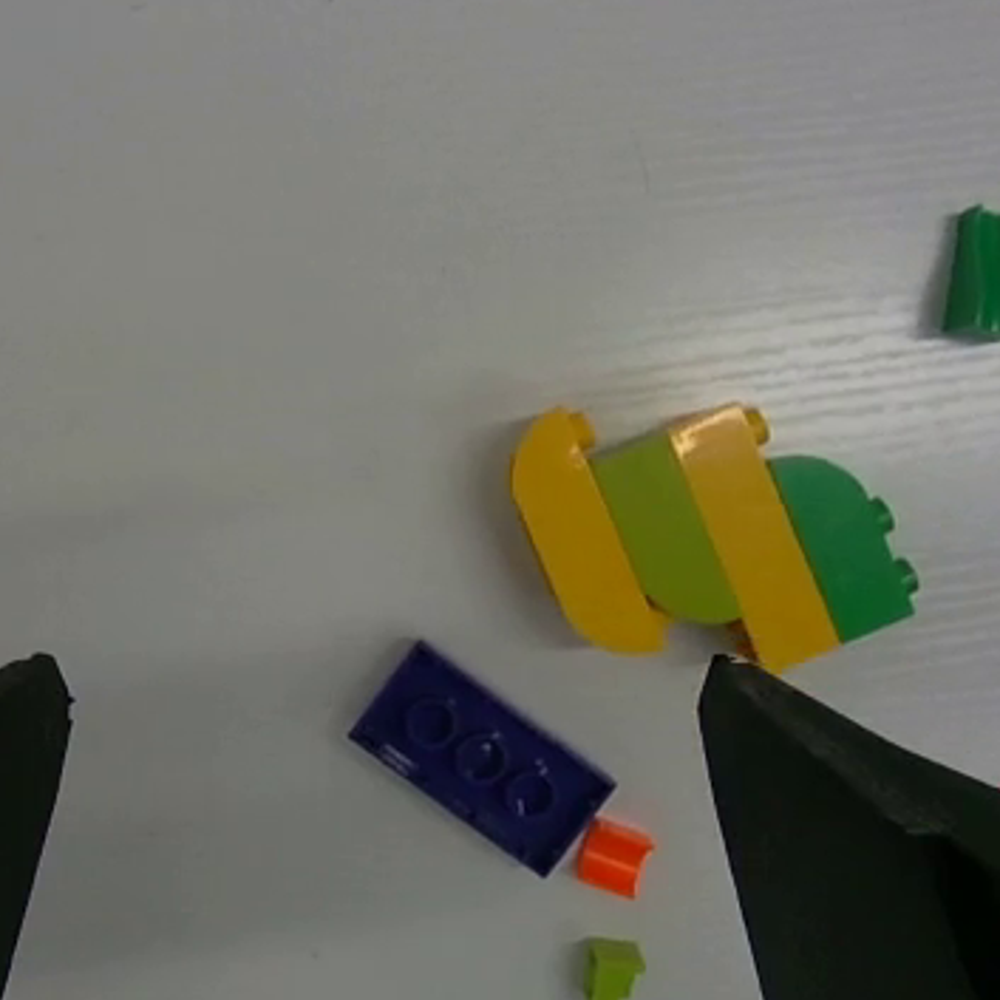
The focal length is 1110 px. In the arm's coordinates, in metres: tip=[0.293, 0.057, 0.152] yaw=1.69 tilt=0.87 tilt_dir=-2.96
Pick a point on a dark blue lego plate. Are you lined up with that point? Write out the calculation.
Dark blue lego plate: pixel (434, 726)
Spot straight below the gripper: (444, 616)
Offset right in the image ~ -0.002 m
Offset up in the image ~ -0.029 m
Image right, in the arm's axes = (cos(yaw), sin(yaw)) = (cos(1.69), sin(1.69)) = (-0.119, 0.993)
Image up, in the arm's axes = (-sin(yaw), cos(yaw)) = (-0.993, -0.119)
Move = offset right * image right + offset up * image up = -0.002 * (-0.119, 0.993) + (-0.029) * (-0.993, -0.119) = (0.029, 0.001) m
Goal = tip + move = (0.293, 0.057) + (0.029, 0.001) = (0.322, 0.058) m
Length of the move = sqrt(0.029**2 + 0.001**2) = 0.029 m
Lined up (within 0.02 m)? 0.029 >= 0.02, so no
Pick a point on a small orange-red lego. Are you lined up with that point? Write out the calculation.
Small orange-red lego: pixel (610, 859)
Spot straight below the gripper: (444, 616)
Offset right in the image ~ 0.044 m
Offset up in the image ~ -0.065 m
Image right, in the arm's axes = (cos(yaw), sin(yaw)) = (cos(1.69), sin(1.69)) = (-0.119, 0.993)
Image up, in the arm's axes = (-sin(yaw), cos(yaw)) = (-0.993, -0.119)
Move = offset right * image right + offset up * image up = 0.044 * (-0.119, 0.993) + (-0.065) * (-0.993, -0.119) = (0.059, 0.051) m
Goal = tip + move = (0.293, 0.057) + (0.059, 0.051) = (0.352, 0.108) m
Length of the move = sqrt(0.059**2 + 0.051**2) = 0.078 m
Lined up (within 0.02 m)? 0.078 >= 0.02, so no
